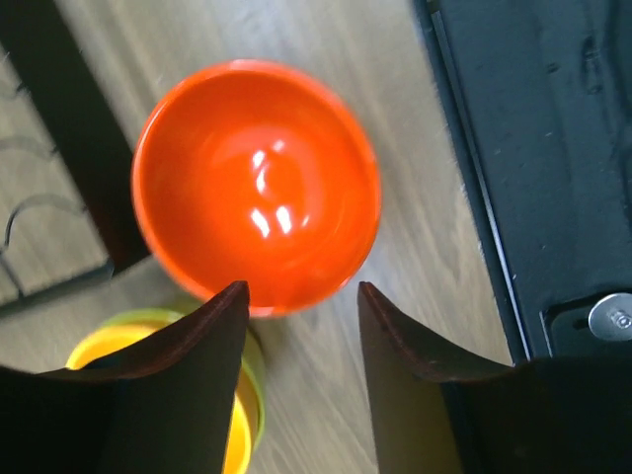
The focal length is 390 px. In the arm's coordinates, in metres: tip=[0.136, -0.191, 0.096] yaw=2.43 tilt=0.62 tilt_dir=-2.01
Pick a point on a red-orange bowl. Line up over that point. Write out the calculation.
Red-orange bowl: pixel (255, 177)
Spot straight below the gripper: (322, 256)
Offset right in the image ≈ -0.042 m
Offset up in the image ≈ 0.035 m
Image right, in the arm's axes = (cos(yaw), sin(yaw)) = (cos(2.43), sin(2.43)) = (-0.757, 0.653)
Image up, in the arm's axes = (-sin(yaw), cos(yaw)) = (-0.653, -0.757)
Move = offset right × image right + offset up × image up = -0.042 × (-0.757, 0.653) + 0.035 × (-0.653, -0.757) = (0.009, -0.054) m
Goal = tip + move = (0.136, -0.191) + (0.009, -0.054) = (0.145, -0.245) m
Distance to move = √(0.009² + (-0.054)²) = 0.055 m
Lined up before moving (within 0.02 m)? 0.055 ≥ 0.02, so no
